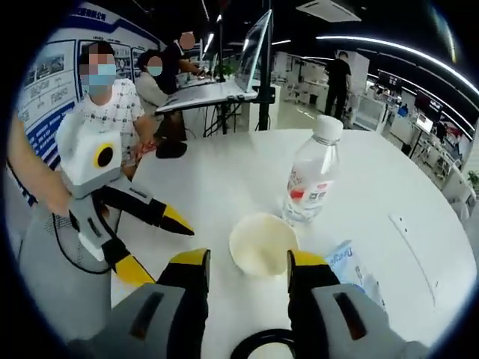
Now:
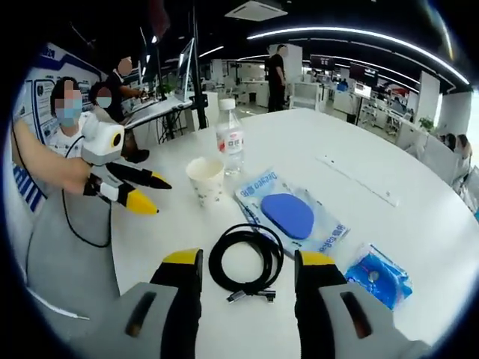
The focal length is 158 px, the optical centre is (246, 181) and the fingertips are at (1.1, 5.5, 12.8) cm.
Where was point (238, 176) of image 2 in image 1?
[303, 232]
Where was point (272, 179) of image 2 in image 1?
[346, 257]
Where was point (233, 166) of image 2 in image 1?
[302, 219]
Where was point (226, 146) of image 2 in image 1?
[304, 198]
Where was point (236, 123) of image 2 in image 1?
[330, 167]
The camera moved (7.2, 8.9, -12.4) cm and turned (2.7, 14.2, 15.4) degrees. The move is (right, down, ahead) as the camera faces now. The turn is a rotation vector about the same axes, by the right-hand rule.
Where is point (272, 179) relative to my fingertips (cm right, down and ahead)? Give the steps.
In image 1: (346, 257)
Lens distortion: too large to triangulate
Depth by eye ≈ 33.5 cm
Right of the camera ≈ 5.7 cm
Down from the camera ≈ -0.4 cm
From the fingertips = (right, down, depth) - fingertips = (5.7, -0.4, 33.5) - (1.1, 5.5, 12.8) = (4.6, -5.9, 20.7) cm
Between the fingers? no
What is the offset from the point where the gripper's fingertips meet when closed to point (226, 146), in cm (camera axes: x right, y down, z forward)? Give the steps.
In image 1: (304, 198)
Lens distortion: small
With the camera's turn undone = (304, 198) rotated by (-2.7, -14.2, -15.4) degrees = (266, 194)
Parallax in y = 194 - 146 = 48 px
Pixels from centre = 194 - 181 = 13 px
Depth = (focal length · move down - pixels from centre · move ahead) / parallax = (158 · 8.9 - 13 · (-12.4)) / 48 = (1406.2 - (-161.2)) / 48 = 1567.4 / 48 = 32.7 cm
Right of the camera ≈ -4.2 cm
Down from the camera ≈ -7.4 cm
From the fingertips = (right, down, depth) - fingertips = (-4.2, -7.4, 32.7) - (1.1, 5.5, 12.8) = (-5.3, -12.9, 19.9) cm
Between the fingers? no
